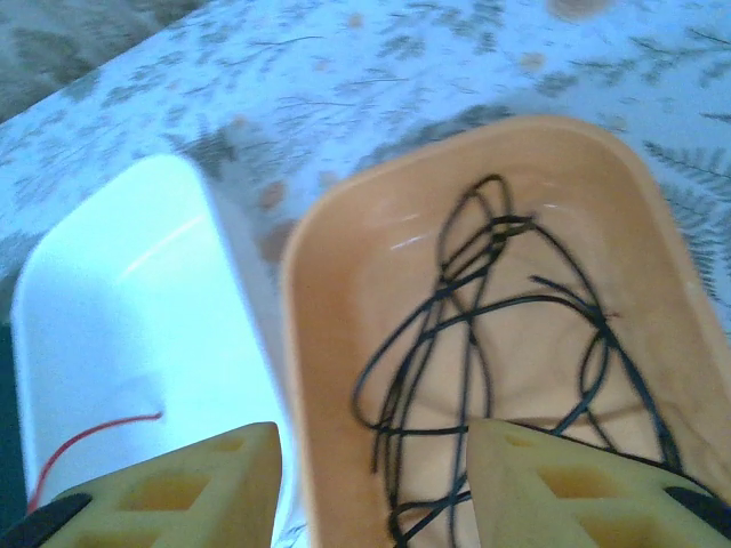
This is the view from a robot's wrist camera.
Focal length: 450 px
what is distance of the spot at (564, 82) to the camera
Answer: 258 millimetres
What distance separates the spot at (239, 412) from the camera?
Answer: 278 millimetres
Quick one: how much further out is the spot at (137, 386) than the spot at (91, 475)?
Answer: 52 millimetres
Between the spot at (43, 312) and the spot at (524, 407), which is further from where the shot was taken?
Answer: the spot at (43, 312)
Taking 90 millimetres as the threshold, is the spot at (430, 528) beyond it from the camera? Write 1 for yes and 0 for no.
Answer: 1
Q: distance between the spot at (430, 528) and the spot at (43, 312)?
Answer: 282 millimetres
